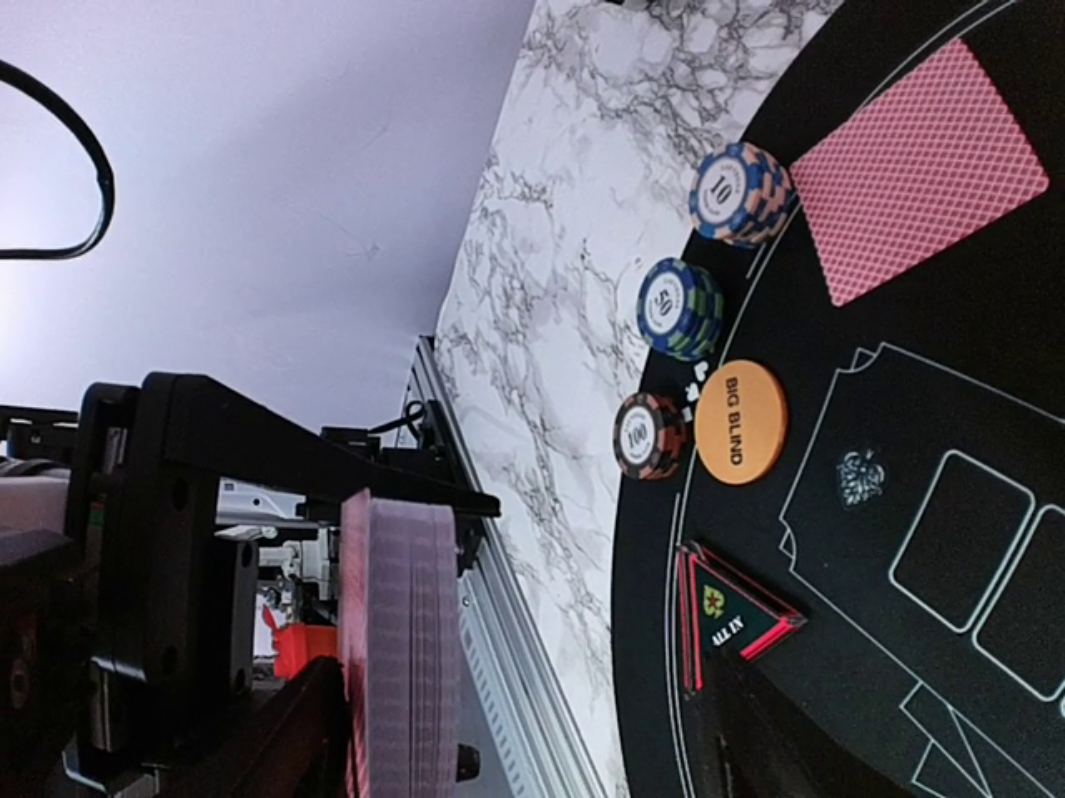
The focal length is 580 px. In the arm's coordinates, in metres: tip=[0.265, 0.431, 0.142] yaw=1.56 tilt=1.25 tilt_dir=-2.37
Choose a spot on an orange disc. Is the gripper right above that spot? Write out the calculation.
Orange disc: pixel (741, 411)
Where the gripper would land: (890, 604)
Offset right in the picture ~ -0.056 m
Offset up in the picture ~ 0.076 m
Picture right, in the arm's axes = (cos(yaw), sin(yaw)) = (cos(1.56), sin(1.56)) = (0.011, 1.000)
Picture up, in the arm's axes = (-sin(yaw), cos(yaw)) = (-1.000, 0.011)
Move = offset right * picture right + offset up * picture up = -0.056 * (0.011, 1.000) + 0.076 * (-1.000, 0.011) = (-0.077, -0.055) m
Target = tip + move = (0.265, 0.431) + (-0.077, -0.055) = (0.188, 0.376) m
Length of the move = sqrt((-0.077)**2 + (-0.055)**2) = 0.095 m
Lined up (within 0.02 m)? 0.095 >= 0.02, so no
